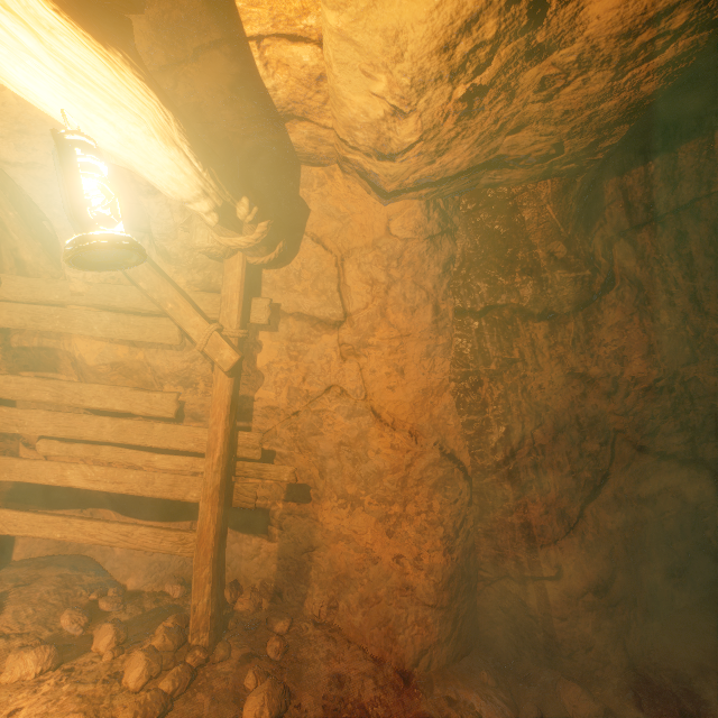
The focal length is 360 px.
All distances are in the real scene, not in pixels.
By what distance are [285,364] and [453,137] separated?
252 cm

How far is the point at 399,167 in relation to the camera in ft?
8.34

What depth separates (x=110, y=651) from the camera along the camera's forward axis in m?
3.18

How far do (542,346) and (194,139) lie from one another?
3.20 metres

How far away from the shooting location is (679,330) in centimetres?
340

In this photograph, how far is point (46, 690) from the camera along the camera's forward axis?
9.28 ft

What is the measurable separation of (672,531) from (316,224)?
474 cm

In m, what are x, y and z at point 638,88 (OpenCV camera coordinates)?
(1.54, -1.49, 1.97)

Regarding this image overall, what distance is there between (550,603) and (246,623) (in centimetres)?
301

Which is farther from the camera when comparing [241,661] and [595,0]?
[241,661]

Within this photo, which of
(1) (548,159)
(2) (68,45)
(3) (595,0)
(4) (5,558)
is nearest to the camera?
(2) (68,45)

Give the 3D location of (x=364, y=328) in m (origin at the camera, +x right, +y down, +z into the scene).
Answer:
(0.05, -0.31, 3.60)

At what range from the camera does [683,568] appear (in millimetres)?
3623

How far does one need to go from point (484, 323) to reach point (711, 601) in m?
3.58

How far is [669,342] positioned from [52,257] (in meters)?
5.92

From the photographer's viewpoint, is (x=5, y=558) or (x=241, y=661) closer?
(x=241, y=661)

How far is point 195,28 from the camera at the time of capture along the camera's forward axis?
5.88ft

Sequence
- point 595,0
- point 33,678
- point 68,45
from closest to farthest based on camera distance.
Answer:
point 68,45
point 595,0
point 33,678

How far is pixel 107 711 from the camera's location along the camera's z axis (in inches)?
104

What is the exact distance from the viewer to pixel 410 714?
289cm

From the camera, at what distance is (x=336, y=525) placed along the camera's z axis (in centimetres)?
383

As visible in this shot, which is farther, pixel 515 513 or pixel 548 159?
pixel 515 513

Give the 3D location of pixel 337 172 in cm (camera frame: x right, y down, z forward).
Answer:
(-19, -164, 314)
